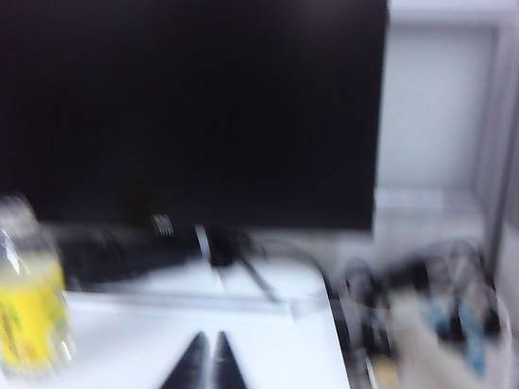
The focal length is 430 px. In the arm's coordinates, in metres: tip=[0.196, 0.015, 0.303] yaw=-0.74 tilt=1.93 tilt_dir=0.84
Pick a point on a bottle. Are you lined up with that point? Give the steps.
Bottle: pixel (28, 299)
Spot straight below the gripper: below the picture
Offset right in the picture ≈ -0.197 m
Offset up in the picture ≈ 0.268 m
Picture right, in the arm's axes = (cos(yaw), sin(yaw)) = (cos(-0.74), sin(-0.74)) = (0.738, -0.674)
Picture up, in the arm's axes = (-sin(yaw), cos(yaw)) = (0.674, 0.738)
Move = offset right * picture right + offset up * picture up = -0.197 * (0.738, -0.674) + 0.268 * (0.674, 0.738) = (0.035, 0.331) m
Target = tip + move = (0.196, 0.015) + (0.035, 0.331) = (0.231, 0.346) m
Distance to move = sqrt(0.035^2 + 0.331^2) = 0.333 m
Lined up (within 0.02 m)? 0.333 >= 0.02, so no
